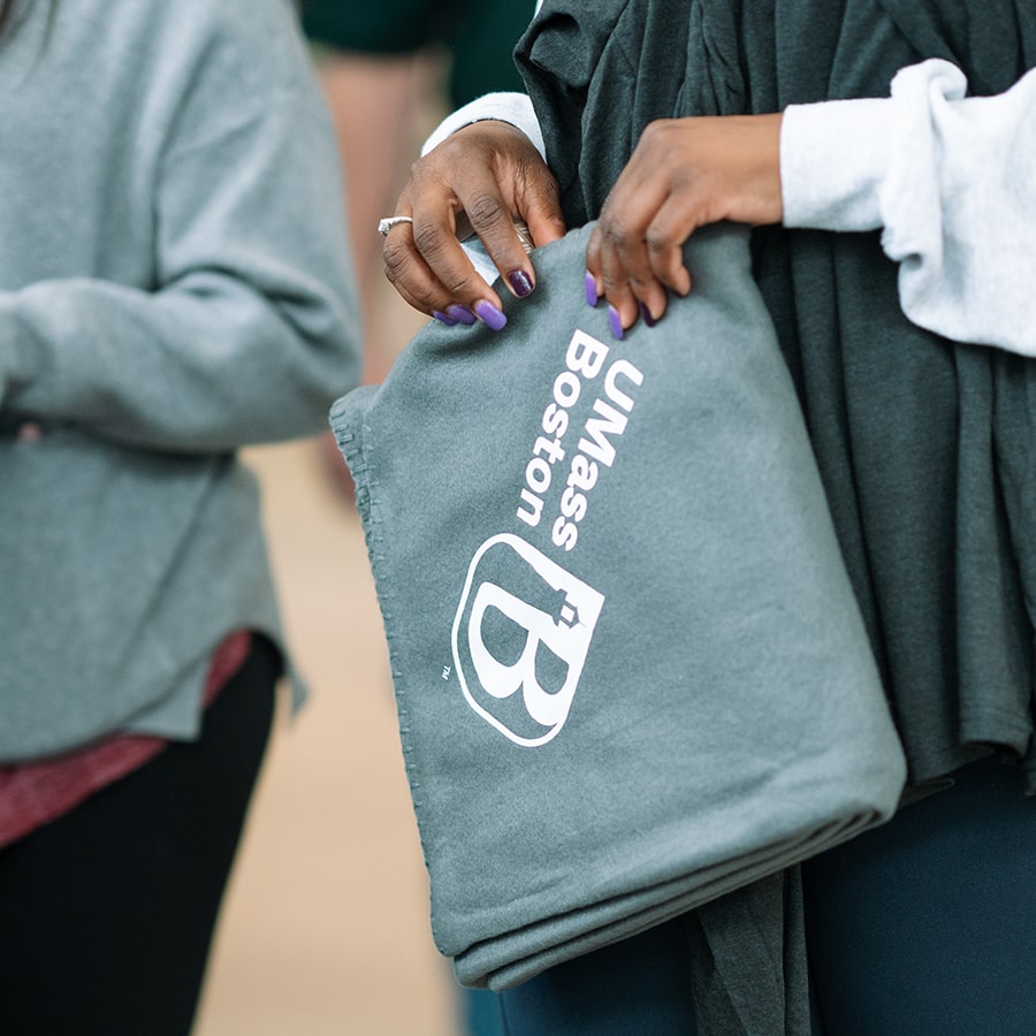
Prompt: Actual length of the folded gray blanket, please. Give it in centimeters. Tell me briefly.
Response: Around 37.6 cm long.

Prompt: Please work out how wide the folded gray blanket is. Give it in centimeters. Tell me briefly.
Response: Looks like 24.9 cm.

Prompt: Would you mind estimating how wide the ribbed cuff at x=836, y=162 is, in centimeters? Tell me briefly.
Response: 6.8 cm wide.

